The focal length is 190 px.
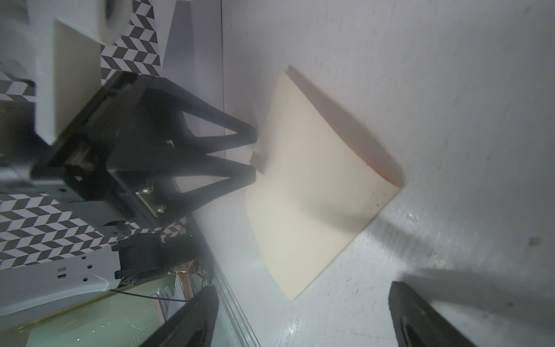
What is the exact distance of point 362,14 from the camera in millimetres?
85

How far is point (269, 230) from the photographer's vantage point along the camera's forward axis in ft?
0.562

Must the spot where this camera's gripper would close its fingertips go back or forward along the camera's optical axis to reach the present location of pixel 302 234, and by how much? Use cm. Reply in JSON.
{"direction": "forward", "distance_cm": 4.4}

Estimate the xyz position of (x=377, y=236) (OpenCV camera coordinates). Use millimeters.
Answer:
(47, 27, 94)

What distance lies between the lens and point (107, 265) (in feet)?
1.134

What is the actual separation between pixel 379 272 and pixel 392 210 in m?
0.031

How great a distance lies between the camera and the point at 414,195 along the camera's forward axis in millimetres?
79

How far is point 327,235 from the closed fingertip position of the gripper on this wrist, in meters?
0.039

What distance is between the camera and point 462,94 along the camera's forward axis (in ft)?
0.211

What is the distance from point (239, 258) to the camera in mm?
236

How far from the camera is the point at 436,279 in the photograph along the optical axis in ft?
0.254

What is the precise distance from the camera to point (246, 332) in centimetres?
25.5

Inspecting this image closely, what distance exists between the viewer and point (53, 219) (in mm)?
482

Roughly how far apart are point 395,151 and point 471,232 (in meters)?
0.036

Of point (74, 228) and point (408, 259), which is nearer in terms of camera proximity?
point (408, 259)

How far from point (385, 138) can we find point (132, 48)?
62.1 cm

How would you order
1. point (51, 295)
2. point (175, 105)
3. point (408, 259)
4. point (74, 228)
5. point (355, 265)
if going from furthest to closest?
point (74, 228)
point (51, 295)
point (175, 105)
point (355, 265)
point (408, 259)

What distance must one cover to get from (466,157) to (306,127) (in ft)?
0.244

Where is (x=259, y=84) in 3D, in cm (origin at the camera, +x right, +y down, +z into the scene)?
(-1.7, -6.6, 15.0)

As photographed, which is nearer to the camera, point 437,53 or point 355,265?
point 437,53

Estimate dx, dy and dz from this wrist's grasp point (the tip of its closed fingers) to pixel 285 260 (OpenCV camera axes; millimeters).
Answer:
(-2, 14, 67)

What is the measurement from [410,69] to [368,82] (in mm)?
17

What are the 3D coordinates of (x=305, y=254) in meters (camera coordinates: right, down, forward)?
(0.018, 0.052, 0.140)

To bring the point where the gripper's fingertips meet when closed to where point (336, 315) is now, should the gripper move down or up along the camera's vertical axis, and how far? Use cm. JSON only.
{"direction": "down", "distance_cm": 3.3}

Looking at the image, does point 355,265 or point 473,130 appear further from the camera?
point 355,265

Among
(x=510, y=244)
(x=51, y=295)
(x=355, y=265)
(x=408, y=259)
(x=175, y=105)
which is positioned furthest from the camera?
(x=51, y=295)

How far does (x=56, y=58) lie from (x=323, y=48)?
12.6cm
